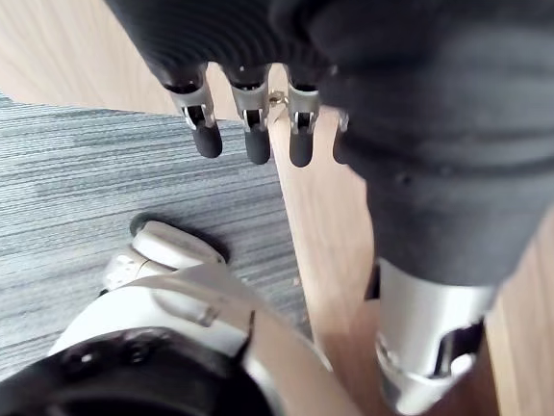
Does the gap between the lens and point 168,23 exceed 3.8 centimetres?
yes
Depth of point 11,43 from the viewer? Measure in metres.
It's 0.326 metres away.
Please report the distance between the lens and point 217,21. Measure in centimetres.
About 6.3 centimetres from the camera.
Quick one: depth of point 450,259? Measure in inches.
Point 450,259 sits about 2.0 inches away.
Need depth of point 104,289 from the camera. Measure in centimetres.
Looks like 54.1 centimetres.
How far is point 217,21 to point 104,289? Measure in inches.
23.2 inches or so.
